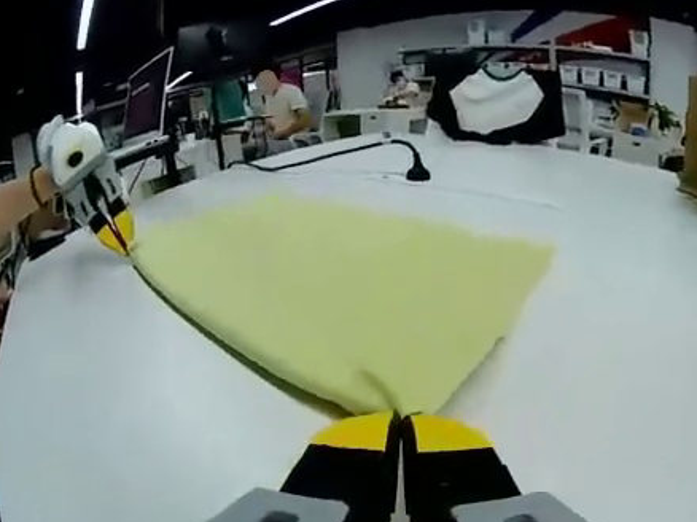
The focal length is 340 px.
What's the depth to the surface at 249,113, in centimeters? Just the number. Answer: 183.4
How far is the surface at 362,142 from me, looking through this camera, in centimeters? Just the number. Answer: 95.0
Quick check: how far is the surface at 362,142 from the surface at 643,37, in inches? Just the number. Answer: 184.8
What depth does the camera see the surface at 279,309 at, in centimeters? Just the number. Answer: 21.0
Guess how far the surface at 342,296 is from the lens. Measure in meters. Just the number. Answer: 0.217
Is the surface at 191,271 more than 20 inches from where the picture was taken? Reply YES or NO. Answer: NO
